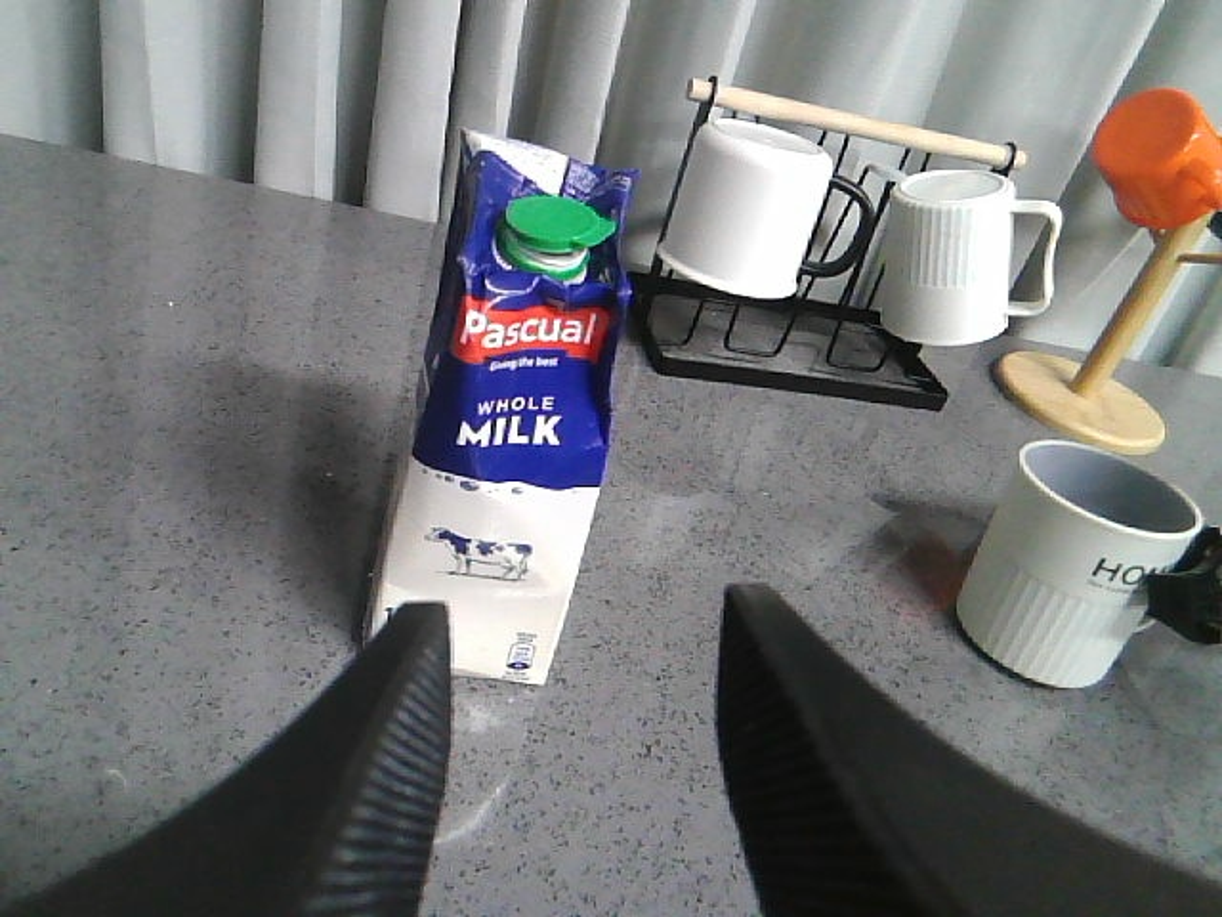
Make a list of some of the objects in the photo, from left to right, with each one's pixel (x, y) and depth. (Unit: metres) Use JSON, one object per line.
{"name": "blue white milk carton", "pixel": [493, 505], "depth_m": 0.323}
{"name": "white mug", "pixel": [749, 195], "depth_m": 0.563}
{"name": "black dish rack", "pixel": [827, 339], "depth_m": 0.754}
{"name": "white mug", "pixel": [946, 243], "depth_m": 0.608}
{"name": "white mug", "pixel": [1051, 589], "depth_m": 0.425}
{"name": "wooden stand", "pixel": [1085, 402], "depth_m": 0.763}
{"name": "orange cup", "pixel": [1158, 151], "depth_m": 0.639}

